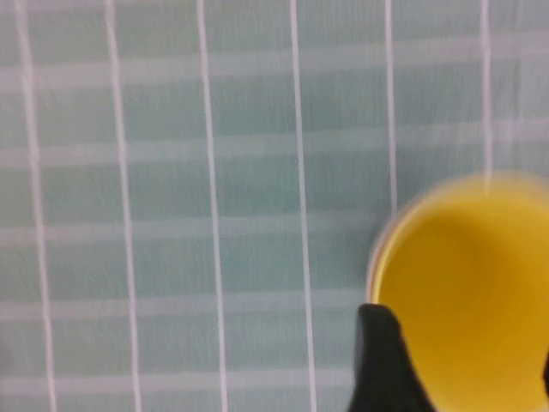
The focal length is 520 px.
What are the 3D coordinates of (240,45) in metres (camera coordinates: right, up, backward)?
(-0.021, 0.100, -0.312)

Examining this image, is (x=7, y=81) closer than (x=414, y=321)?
No

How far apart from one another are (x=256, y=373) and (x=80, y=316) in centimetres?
11.0

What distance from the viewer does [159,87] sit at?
31.6cm

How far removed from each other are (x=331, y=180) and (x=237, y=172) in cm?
5.6

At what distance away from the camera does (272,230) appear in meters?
0.31

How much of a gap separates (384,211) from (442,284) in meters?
0.05

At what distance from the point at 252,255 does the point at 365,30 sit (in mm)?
148

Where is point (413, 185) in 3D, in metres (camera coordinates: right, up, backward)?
(0.080, 0.015, -0.304)

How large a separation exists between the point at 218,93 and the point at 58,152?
0.339ft

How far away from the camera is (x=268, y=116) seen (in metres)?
0.31

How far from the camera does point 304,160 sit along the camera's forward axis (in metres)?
0.31

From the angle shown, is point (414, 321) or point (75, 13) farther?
point (75, 13)

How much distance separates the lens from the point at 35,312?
315 mm

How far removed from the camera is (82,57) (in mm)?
319

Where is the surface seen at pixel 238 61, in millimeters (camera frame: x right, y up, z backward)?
(-23, 90, -312)

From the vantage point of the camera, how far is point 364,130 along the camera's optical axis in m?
0.31

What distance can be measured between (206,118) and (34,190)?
0.373 feet

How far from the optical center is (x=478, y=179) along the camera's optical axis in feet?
0.99

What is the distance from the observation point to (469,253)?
292 millimetres
